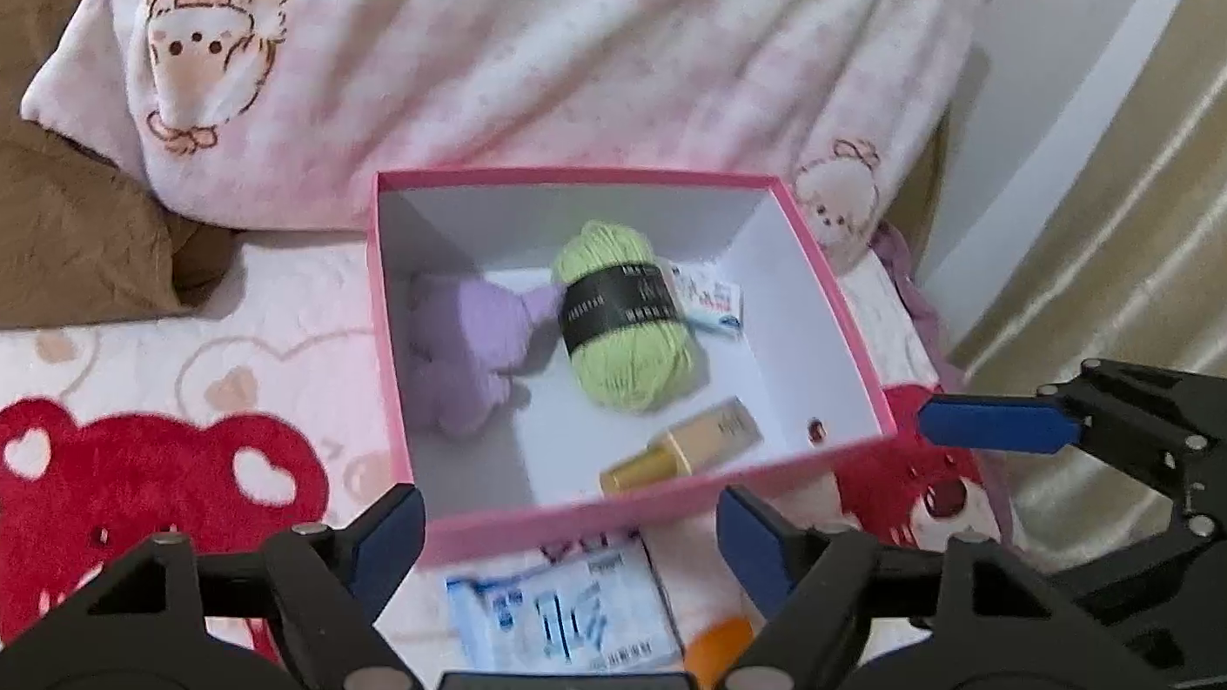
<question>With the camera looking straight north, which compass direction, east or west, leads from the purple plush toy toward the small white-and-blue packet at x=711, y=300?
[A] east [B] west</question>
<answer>[A]</answer>
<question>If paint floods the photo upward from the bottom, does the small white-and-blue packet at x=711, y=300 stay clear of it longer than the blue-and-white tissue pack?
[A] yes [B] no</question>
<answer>[A]</answer>
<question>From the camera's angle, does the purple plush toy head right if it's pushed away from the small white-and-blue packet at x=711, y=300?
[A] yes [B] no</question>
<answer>[B]</answer>
